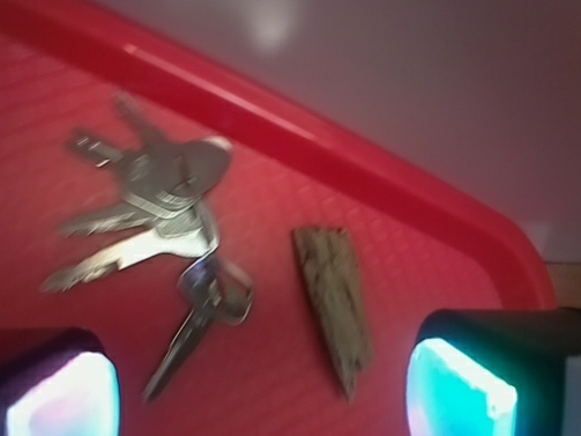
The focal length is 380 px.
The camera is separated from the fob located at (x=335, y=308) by 5.9 inches.
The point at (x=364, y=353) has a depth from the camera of 6.0 inches.
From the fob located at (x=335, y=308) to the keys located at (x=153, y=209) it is 3.2 inches.
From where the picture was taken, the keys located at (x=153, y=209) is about 5.6 inches away.
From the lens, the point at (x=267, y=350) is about 6.0 inches away.
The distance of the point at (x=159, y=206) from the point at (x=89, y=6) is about 3.1 inches.
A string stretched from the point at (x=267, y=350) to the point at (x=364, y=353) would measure 1.5 inches.
